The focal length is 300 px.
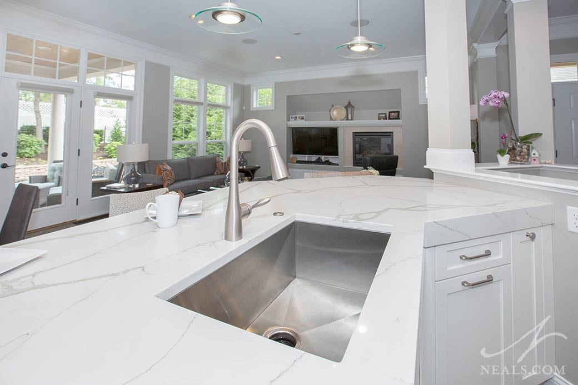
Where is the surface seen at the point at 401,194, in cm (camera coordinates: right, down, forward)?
(64, 1, 169)

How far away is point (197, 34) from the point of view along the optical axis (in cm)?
471

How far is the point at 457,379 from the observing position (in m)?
1.19

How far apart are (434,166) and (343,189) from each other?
0.94m

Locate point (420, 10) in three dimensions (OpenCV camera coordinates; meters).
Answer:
(1.69, -2.34, 3.80)

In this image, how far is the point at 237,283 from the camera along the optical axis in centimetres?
89

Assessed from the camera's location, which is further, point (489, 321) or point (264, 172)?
point (264, 172)

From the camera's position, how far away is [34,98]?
3992mm

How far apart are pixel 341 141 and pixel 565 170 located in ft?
15.6

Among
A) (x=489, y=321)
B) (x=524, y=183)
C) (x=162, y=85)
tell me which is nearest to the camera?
(x=489, y=321)

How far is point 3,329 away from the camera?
505 mm

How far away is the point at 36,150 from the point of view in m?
4.05

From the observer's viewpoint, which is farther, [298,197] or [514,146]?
[514,146]

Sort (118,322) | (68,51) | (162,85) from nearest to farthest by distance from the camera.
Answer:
(118,322)
(68,51)
(162,85)

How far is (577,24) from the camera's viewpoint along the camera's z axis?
4086 mm

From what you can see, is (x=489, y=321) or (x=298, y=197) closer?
(x=489, y=321)

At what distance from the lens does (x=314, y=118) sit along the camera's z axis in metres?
7.58

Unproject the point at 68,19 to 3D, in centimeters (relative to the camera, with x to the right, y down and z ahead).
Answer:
(-305, -239, 408)

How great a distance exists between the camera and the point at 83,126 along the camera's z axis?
449cm

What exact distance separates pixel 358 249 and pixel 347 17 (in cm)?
389

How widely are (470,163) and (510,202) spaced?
2.66ft

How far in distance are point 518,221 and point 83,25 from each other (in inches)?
220

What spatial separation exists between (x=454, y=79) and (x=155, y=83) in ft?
16.6
